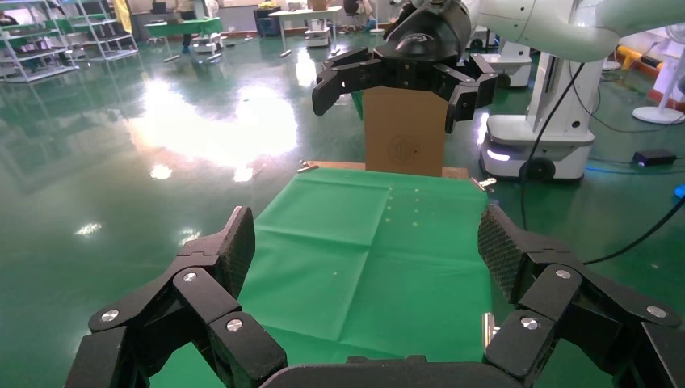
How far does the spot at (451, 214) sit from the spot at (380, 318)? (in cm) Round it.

39 cm

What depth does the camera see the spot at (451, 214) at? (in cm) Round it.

93 cm

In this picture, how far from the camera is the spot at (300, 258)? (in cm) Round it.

79 cm

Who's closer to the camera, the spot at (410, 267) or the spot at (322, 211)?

The spot at (410, 267)

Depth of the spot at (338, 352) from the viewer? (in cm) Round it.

61 cm

